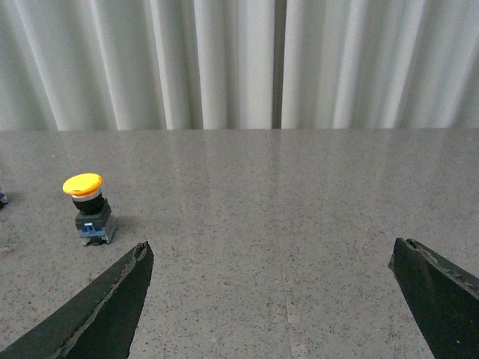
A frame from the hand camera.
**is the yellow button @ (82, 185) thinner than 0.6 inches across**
no

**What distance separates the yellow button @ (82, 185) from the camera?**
Its depth is about 0.309 metres.

